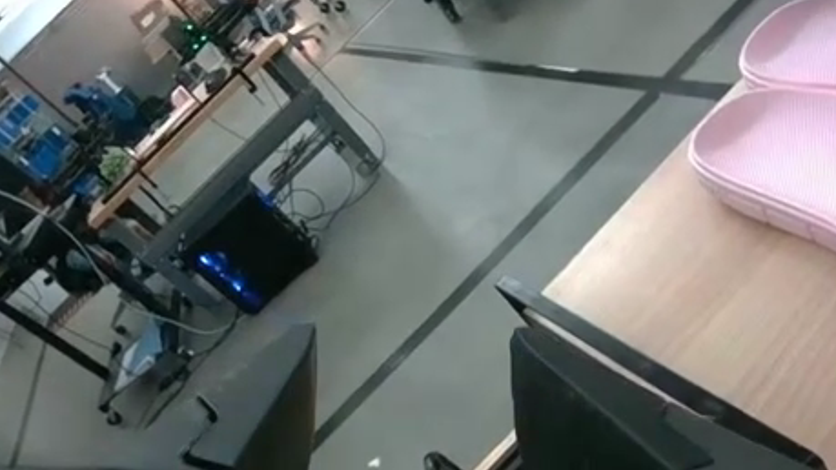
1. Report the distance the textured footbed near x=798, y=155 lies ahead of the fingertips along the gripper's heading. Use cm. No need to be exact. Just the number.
25
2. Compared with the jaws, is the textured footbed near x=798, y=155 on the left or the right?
right
